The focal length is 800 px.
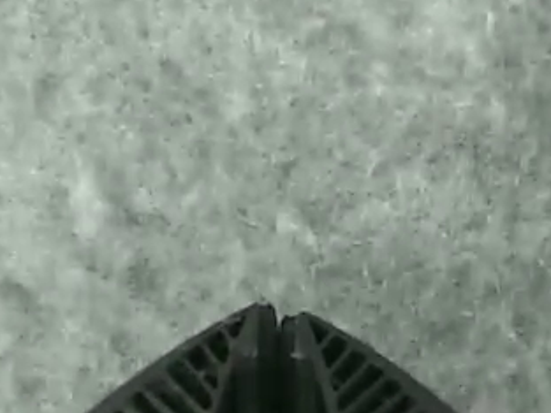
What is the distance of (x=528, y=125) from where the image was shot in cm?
15.2

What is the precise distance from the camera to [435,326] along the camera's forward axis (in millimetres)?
152

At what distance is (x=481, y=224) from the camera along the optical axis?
152 millimetres

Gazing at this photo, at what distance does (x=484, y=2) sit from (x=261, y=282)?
2.75 inches

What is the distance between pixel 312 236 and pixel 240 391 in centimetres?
4.4

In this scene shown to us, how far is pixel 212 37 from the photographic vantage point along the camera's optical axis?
0.16 metres

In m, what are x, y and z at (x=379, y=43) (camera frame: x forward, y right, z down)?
(0.155, 0.020, -0.032)

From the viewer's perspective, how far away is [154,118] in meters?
0.16

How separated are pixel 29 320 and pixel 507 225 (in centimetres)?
9.4

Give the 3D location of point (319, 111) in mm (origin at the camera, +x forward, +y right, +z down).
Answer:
(155, 9, -19)

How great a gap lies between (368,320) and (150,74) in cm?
6.5

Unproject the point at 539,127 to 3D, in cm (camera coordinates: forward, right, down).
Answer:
(15.2, 5.1, -1.5)

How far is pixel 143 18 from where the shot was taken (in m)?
0.16

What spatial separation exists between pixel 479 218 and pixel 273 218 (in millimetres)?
40

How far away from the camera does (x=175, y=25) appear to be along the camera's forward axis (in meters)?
0.16

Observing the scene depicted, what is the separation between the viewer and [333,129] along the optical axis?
0.509ft

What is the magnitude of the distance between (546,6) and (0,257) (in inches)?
4.61

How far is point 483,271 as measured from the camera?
151mm
